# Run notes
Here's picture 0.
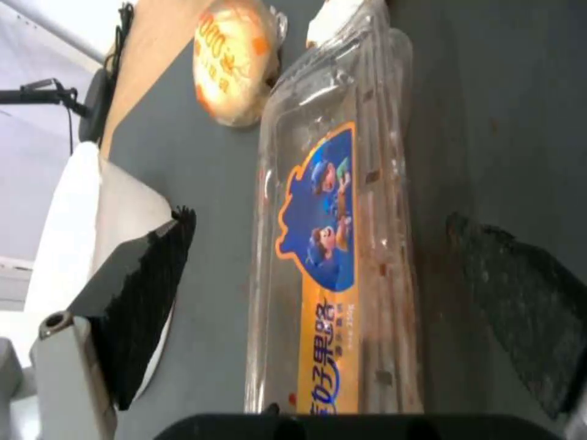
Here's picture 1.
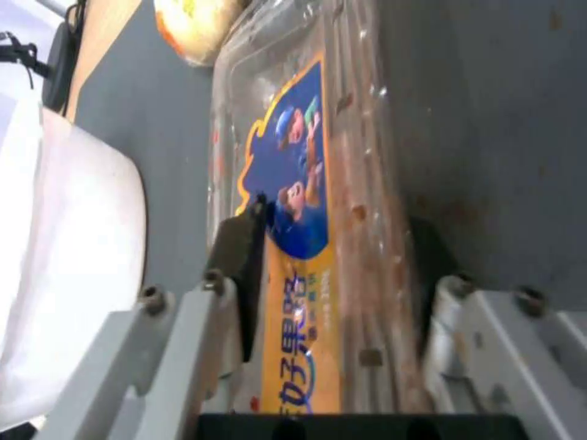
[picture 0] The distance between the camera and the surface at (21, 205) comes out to 35 inches.
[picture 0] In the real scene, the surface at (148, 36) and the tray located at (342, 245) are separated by 22 inches, point to point.
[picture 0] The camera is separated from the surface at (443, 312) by 6 inches.
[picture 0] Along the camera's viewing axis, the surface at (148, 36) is 22 inches out.
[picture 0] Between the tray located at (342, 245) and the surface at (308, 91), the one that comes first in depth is the tray located at (342, 245).
